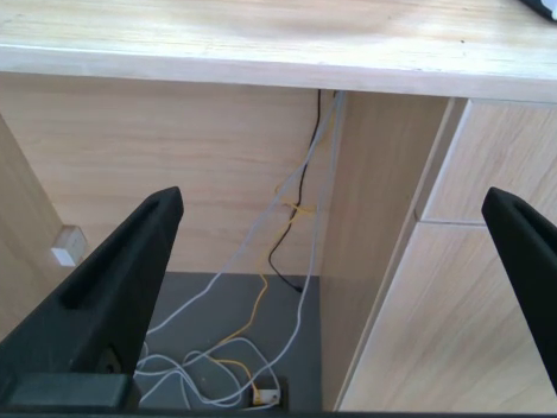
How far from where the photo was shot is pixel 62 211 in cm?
112.0

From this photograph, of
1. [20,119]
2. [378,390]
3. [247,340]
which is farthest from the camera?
[247,340]

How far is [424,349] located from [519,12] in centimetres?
41.9

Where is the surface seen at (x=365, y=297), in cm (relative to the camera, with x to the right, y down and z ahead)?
(12.9, 13.2, 56.9)

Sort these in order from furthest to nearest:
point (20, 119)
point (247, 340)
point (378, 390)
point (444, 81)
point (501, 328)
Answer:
point (247, 340) → point (20, 119) → point (378, 390) → point (501, 328) → point (444, 81)

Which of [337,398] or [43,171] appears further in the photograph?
[43,171]

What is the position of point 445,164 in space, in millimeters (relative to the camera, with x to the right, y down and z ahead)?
(124, -33, 281)

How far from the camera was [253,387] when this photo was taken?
3.425 feet

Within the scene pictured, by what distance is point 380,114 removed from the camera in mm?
502

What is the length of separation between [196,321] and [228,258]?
0.207 metres

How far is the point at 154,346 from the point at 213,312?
0.592ft

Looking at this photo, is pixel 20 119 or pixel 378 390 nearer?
pixel 378 390

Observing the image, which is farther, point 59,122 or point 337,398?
point 59,122

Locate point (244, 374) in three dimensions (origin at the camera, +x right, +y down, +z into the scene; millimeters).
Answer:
(-93, 456, 1072)

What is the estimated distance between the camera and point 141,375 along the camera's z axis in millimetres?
1081

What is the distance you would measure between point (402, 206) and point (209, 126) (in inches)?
23.13

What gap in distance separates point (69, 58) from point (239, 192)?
0.802 meters

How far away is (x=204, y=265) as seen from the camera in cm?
125.9

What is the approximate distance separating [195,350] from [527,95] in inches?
42.18

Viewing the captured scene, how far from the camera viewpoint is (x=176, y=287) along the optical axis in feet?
4.046

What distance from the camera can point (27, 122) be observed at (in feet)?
3.009

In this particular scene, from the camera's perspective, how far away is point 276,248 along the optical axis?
117.8 centimetres

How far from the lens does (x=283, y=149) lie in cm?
91.8
